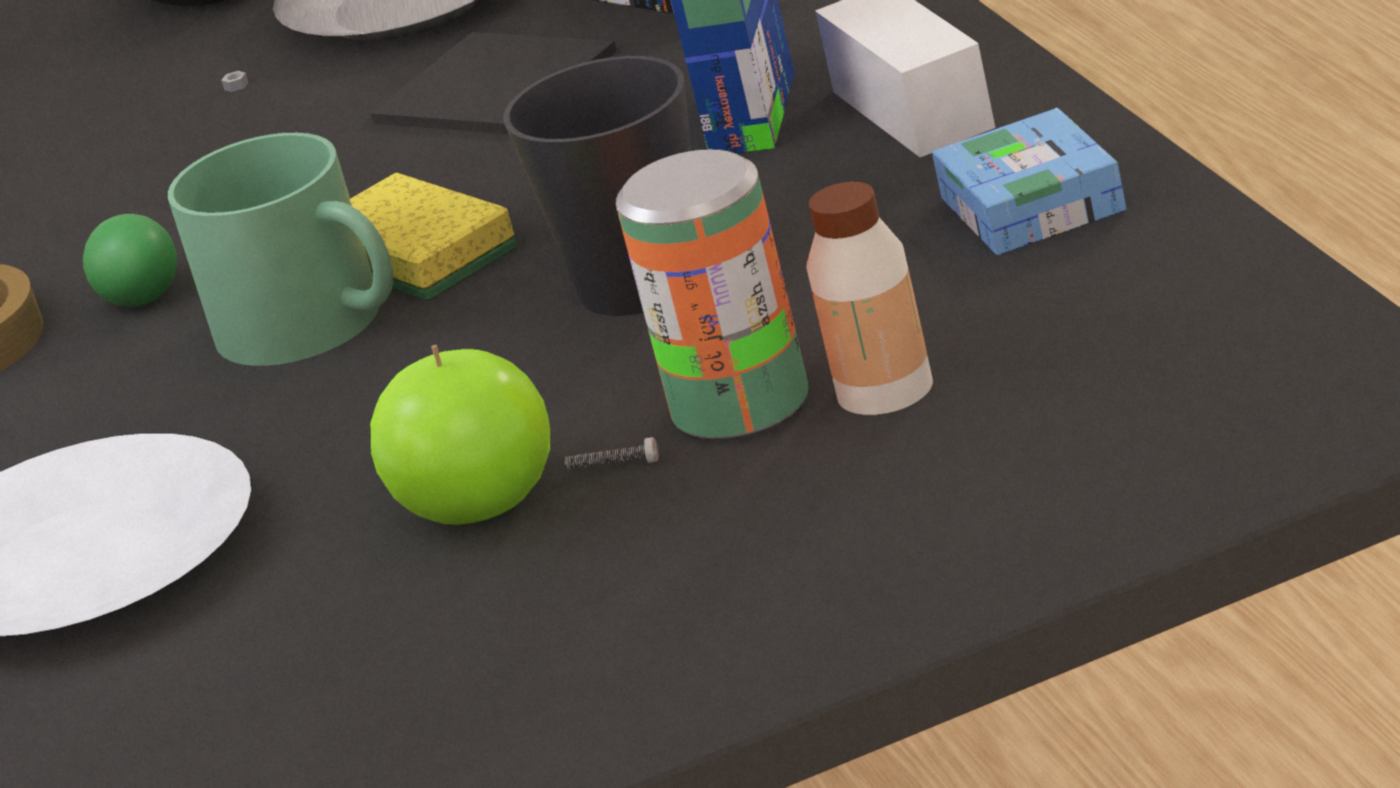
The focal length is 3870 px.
distance camera the sponge seen at column 434, row 233
A. 3.43 m
B. 2.00 m
C. 5.88 m
Answer:
B
Depth-wise, which is further back, the nut seen at column 235, row 81 or the bolt seen at column 616, row 455?
A. the nut
B. the bolt
Answer:
A
Report the point-to-point distance between the nut seen at column 235, row 81 and the point at column 1018, row 212.
A. 0.18 m
B. 0.32 m
C. 1.08 m
D. 0.59 m
Answer:
D
How far away from the viewer does the block seen at column 906, row 71 sit?
A. 2.90 m
B. 1.36 m
C. 1.98 m
Answer:
C
Need depth of the point at column 709, row 132 from the camera.
A. 2.05 m
B. 1.07 m
C. 0.56 m
Answer:
A
